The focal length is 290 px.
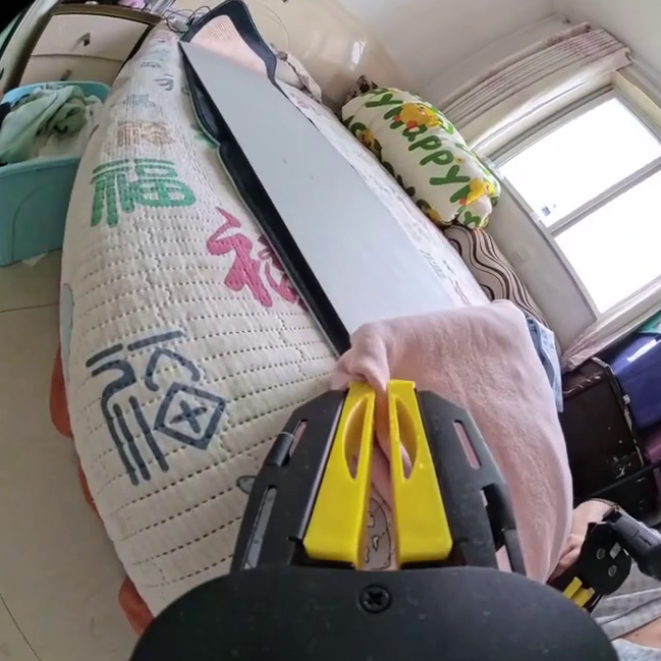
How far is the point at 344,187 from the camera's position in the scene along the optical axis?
51.2cm

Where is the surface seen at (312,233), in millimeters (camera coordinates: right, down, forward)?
(-22, -104, 302)

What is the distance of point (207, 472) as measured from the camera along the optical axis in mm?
123

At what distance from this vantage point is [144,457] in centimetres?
11.6

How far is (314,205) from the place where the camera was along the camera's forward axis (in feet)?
1.165

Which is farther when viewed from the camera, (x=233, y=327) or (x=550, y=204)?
(x=550, y=204)

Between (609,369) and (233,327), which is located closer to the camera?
(233,327)

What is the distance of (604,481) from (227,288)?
1.654 metres

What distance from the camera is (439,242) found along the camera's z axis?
1.083 meters

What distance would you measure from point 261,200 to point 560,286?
1.955m

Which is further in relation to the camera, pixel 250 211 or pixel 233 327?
pixel 250 211

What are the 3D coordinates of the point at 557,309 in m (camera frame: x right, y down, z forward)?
(1.449, -0.192, 1.470)

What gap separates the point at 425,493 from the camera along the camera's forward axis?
6.5 cm

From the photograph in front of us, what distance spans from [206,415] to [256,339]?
0.063m

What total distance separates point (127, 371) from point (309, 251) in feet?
0.637

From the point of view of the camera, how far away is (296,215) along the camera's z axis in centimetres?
30.7

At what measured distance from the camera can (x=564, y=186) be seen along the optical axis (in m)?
1.541

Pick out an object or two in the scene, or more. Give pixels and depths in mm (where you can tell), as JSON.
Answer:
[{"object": "patterned bed", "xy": [164, 305], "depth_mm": 164}, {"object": "pink hoodie", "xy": [490, 406]}]
